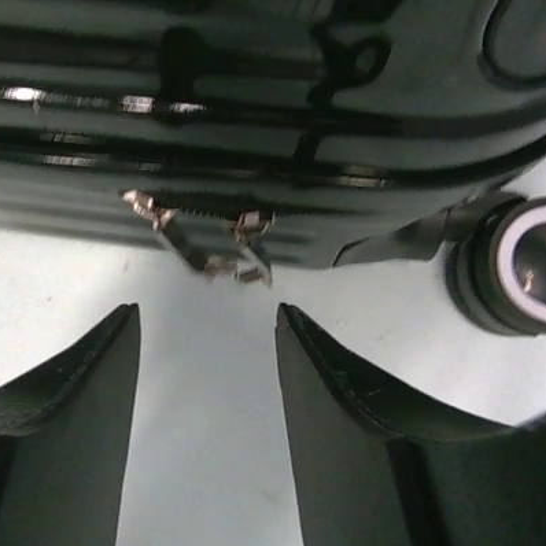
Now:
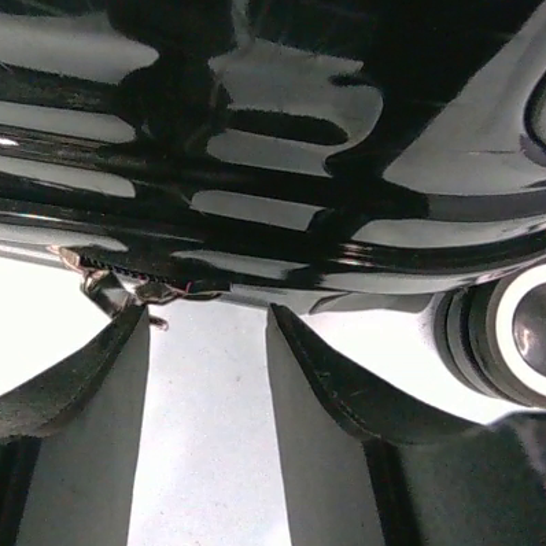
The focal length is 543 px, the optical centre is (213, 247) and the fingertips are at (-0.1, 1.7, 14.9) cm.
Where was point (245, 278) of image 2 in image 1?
[285, 211]
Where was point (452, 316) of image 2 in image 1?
[460, 261]
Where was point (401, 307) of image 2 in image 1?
[415, 255]
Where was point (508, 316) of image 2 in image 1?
[508, 253]
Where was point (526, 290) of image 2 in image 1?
[523, 230]
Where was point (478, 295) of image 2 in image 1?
[481, 238]
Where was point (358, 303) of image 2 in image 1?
[378, 251]
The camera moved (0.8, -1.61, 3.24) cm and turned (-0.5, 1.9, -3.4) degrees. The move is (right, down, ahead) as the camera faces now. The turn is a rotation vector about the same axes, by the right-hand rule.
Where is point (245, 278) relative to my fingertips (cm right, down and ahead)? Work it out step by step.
Match in image 1: (285, 211)
Lens distortion: small
Corrected for the turn = (285, 211) rotated by (0.5, -1.9, 3.4) degrees = (269, 210)
Disparity in y = 210 - 278 = -68 px
Pixels from centre = 210 - 247 = -37 px
Depth = (focal length × move down - pixels from centre × move ahead) / disparity = (543 × (-1.61) - (-37) × 3.24) / (-68) = (-874.23 - (-119.88)) / (-68) = -754.35 / (-68) = 11.1 cm
Right of the camera = (x - centre x) × depth / focal length = (245 - 213) × 11.1 / 543 = 0.7 cm
Down from the camera = (y - centre y) × depth / focal length = (278 - 247) × 11.1 / 543 = 0.6 cm
From the fingertips = (right, down, depth) - fingertips = (0.7, 0.6, 11.1) - (-0.1, 1.7, 14.9) = (0.8, -1.1, -3.8) cm
Is that point where the fingertips would close? no
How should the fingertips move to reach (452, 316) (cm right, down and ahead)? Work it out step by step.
Match in image 1: (460, 261)
Lens distortion: small
Corrected for the turn = (460, 261) rotated by (0.5, -1.9, 3.4) degrees = (437, 270)
Disparity in y = 270 - 316 = -46 px
Pixels from centre = 270 - 247 = 23 px
Depth = (focal length × move down - pixels from centre × move ahead) / disparity = (543 × (-1.61) - 23 × 3.24) / (-46) = (-874.23 - 74.52) / (-46) = -948.75 / (-46) = 20.6 cm
Right of the camera = (x - centre x) × depth / focal length = (452 - 213) × 20.6 / 543 = 9.1 cm
Down from the camera = (y - centre y) × depth / focal length = (316 - 247) × 20.6 / 543 = 2.6 cm
From the fingertips = (right, down, depth) - fingertips = (9.1, 2.6, 20.6) - (-0.1, 1.7, 14.9) = (9.2, 0.9, 5.7) cm
Is that point where the fingertips would close? no
